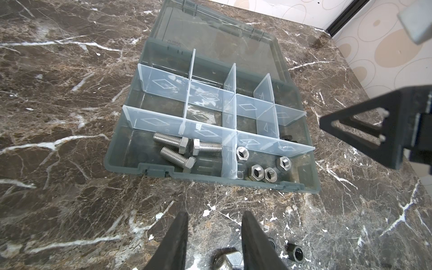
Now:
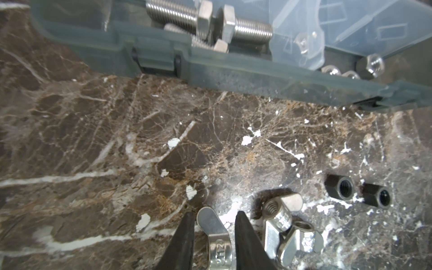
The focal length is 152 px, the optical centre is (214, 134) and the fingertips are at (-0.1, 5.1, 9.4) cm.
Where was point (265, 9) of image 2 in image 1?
[219, 136]
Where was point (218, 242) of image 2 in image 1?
out of view
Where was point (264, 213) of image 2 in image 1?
[214, 266]
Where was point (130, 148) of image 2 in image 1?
[132, 220]
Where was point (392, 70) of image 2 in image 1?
[296, 166]
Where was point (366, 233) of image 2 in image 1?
out of view
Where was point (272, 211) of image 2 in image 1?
[219, 264]
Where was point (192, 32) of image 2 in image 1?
[176, 150]
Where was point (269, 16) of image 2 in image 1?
[220, 140]
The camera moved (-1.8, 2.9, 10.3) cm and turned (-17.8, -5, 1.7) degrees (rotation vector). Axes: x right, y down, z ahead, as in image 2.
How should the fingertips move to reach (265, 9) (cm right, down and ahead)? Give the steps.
In image 1: (219, 136)
Lens distortion: small, but non-square pixels can throw off triangulation
Depth by eye ~ 12.4 cm
Right of the camera ~ 4.2 cm
Down from the camera ~ -9.5 cm
Offset = (right, down, depth) - fingertips = (4.2, -9.5, 12.4) - (-0.1, 5.1, 9.4) = (4.3, -14.6, 3.0) cm
Between the fingers? no
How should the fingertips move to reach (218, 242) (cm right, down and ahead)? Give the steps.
In image 1: out of view, so can't triangulate
Depth by eye ~ 11.1 cm
Right of the camera ~ 0.3 cm
Down from the camera ~ 7.4 cm
Offset = (right, down, depth) - fingertips = (0.3, 7.4, 11.1) - (-0.1, 5.1, 9.4) = (0.4, 2.3, 1.7) cm
Between the fingers? no
